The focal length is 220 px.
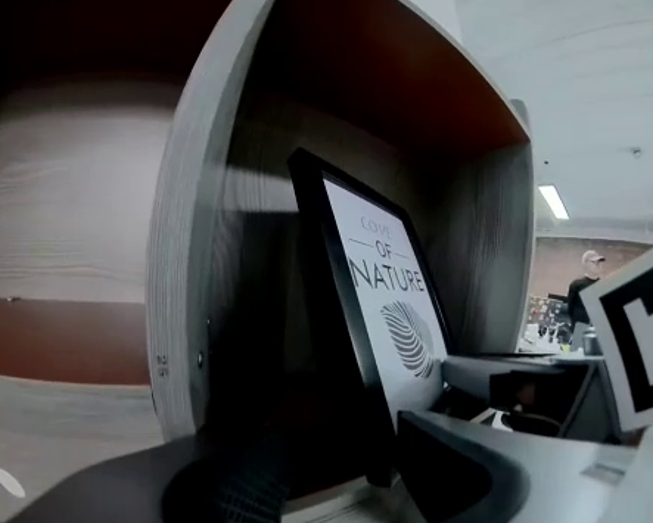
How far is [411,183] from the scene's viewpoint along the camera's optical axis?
0.887 ft

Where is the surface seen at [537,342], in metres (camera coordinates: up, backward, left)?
(-0.639, -1.410, -1.881)

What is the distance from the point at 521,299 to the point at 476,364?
0.094 metres

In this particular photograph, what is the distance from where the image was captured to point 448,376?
130 millimetres

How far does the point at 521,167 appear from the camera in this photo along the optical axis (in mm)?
179

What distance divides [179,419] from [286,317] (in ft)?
0.484

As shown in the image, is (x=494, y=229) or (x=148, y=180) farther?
(x=494, y=229)

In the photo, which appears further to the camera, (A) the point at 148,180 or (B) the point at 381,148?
(B) the point at 381,148

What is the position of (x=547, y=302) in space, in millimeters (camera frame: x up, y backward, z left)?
(-297, -1549, -2116)

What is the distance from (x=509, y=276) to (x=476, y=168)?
0.131 m

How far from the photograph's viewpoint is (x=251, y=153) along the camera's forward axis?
0.190 meters

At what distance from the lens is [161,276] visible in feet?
0.172

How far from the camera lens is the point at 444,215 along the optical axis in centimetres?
26.2

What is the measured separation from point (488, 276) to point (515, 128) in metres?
0.151

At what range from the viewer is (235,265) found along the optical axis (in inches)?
7.13

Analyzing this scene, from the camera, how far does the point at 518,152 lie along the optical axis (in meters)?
0.182

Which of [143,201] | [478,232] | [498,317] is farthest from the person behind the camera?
[478,232]

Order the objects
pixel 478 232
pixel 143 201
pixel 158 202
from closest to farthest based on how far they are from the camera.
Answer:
pixel 158 202 → pixel 143 201 → pixel 478 232

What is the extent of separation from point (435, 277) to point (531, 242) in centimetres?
11.9

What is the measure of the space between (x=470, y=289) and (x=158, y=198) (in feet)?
0.858

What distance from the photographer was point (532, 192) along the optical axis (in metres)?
0.167

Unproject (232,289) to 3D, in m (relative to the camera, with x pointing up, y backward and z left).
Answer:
(-0.022, -0.179, 0.079)

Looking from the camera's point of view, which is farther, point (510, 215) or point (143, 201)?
point (510, 215)
